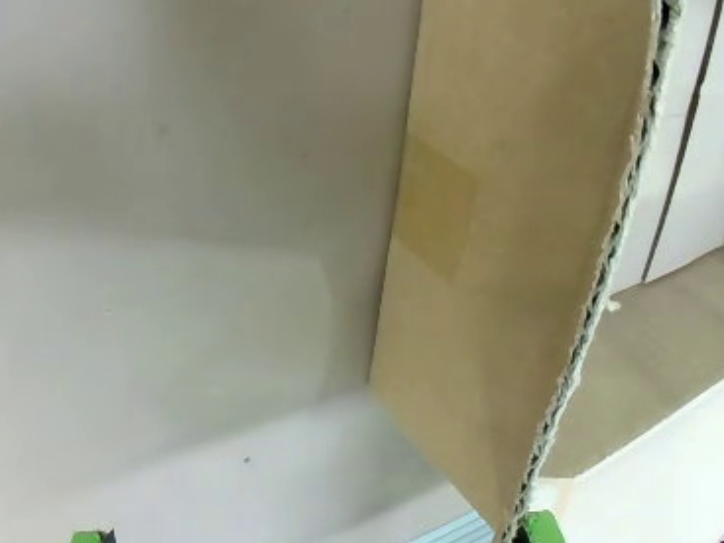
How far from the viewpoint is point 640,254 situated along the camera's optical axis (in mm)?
449

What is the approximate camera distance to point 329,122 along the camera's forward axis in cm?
26.3

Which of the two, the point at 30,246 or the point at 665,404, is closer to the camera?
the point at 30,246

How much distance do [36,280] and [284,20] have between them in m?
0.122

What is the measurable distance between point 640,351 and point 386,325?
0.174m

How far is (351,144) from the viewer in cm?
27.4

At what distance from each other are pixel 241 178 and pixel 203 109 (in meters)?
0.032

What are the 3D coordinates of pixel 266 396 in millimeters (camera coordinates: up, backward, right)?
(-57, -322, -43)

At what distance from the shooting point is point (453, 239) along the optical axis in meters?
0.275

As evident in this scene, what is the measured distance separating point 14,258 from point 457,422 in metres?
0.187

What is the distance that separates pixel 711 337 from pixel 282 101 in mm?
324

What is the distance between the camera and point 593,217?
211 millimetres

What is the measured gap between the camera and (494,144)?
242 mm

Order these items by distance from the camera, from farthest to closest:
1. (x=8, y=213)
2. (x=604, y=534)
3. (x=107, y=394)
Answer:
(x=604, y=534), (x=107, y=394), (x=8, y=213)

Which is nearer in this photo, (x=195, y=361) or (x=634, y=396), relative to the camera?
(x=195, y=361)

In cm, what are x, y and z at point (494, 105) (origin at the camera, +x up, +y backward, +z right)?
(5.7, -23.8, 4.6)

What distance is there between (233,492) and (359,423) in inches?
3.02

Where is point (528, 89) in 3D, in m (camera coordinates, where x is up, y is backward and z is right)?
(0.059, -0.223, 0.055)

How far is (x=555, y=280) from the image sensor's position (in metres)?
0.230

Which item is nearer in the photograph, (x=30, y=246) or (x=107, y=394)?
(x=30, y=246)

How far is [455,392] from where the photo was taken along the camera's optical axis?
0.958ft

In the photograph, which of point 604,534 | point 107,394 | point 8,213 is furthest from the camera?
point 604,534

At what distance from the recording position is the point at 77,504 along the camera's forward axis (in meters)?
0.287
